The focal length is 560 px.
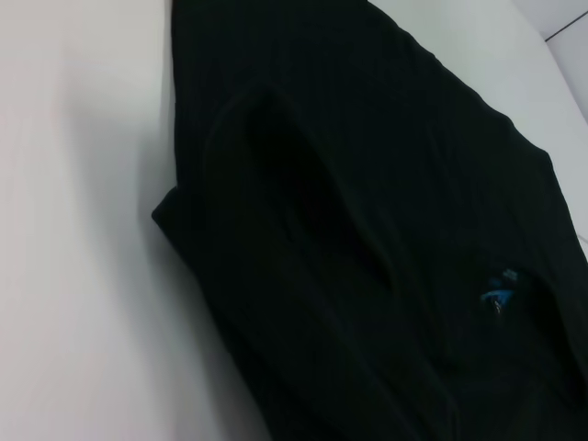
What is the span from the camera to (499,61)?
2.431ft

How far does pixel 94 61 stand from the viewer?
232 millimetres

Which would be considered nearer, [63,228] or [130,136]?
[63,228]

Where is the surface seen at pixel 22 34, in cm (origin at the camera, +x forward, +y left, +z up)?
(21.2, 9.9, 7.1)

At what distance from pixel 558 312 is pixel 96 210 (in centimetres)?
37.4

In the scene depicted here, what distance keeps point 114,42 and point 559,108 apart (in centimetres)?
81.0

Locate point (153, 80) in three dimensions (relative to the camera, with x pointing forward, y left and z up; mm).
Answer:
(253, 60, 65)

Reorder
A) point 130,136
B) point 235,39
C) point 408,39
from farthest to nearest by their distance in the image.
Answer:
point 408,39, point 235,39, point 130,136

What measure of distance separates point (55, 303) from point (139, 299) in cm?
2.9

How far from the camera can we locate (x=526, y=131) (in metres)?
0.672

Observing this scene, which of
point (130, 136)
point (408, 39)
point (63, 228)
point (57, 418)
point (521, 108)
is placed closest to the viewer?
point (57, 418)

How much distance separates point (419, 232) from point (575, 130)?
661mm

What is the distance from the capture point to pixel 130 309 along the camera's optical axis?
0.189 metres

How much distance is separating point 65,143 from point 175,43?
0.099 m

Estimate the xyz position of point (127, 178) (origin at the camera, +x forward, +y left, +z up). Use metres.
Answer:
(0.215, 0.061, 0.017)

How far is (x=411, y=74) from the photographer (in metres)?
0.475

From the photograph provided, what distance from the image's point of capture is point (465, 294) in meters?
0.367

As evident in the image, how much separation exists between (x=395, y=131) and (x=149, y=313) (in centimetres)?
27.4

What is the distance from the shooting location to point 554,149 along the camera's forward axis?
72.9 cm

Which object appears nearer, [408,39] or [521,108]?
[408,39]

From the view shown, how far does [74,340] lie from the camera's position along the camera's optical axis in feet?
0.560

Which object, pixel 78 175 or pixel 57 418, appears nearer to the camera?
pixel 57 418

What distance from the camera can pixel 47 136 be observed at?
0.198m
